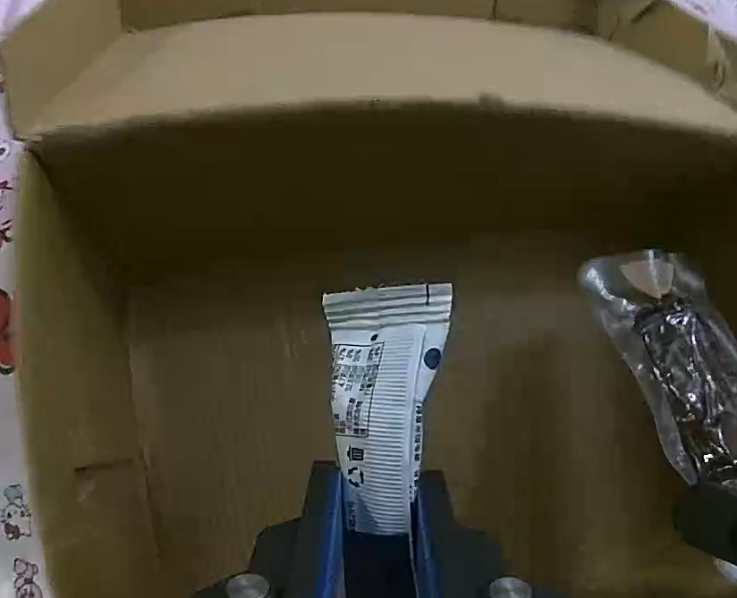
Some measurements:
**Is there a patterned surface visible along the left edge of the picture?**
Yes, there is.

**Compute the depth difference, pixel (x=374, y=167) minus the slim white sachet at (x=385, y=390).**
56 mm

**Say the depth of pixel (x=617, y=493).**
224 mm

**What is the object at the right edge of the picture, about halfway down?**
It is a clear plastic wrapper with something dark and shiny inside.

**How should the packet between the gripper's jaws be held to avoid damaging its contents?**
Gently, without squeezing too hard.

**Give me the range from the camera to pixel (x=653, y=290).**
185 mm

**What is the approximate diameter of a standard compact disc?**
About 12 centimetres.

